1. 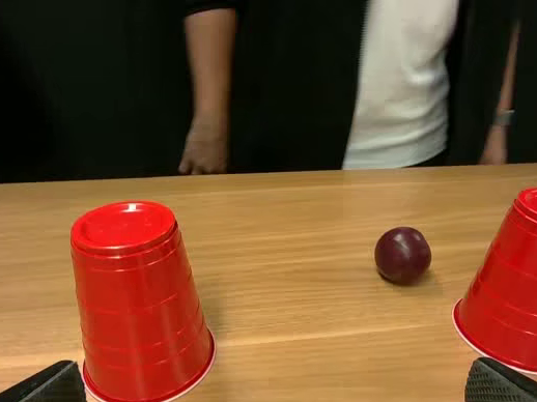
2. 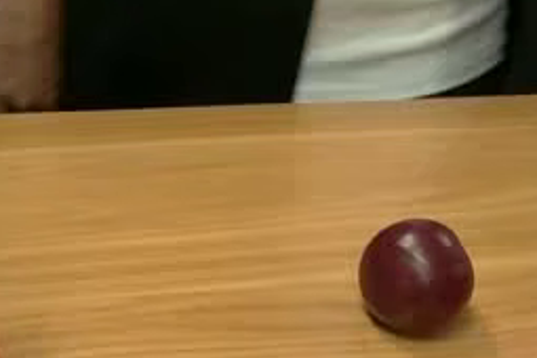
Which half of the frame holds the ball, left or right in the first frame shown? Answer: right
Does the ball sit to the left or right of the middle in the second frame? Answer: right
